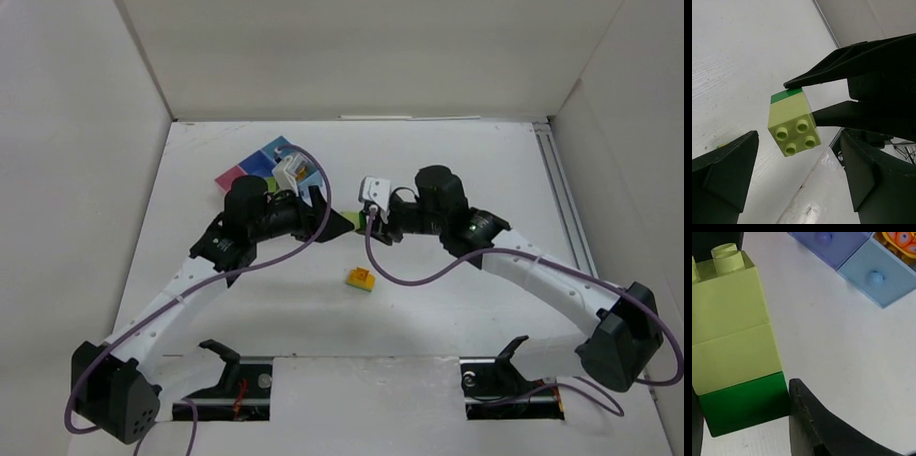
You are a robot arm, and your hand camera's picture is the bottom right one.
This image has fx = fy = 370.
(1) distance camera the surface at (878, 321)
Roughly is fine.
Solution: Approx. 45 cm
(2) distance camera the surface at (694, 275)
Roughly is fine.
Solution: Approx. 11 cm
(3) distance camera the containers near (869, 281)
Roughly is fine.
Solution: Approx. 42 cm
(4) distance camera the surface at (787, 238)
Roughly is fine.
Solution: Approx. 43 cm
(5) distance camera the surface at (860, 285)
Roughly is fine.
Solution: Approx. 44 cm
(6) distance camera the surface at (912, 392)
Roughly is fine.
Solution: Approx. 44 cm
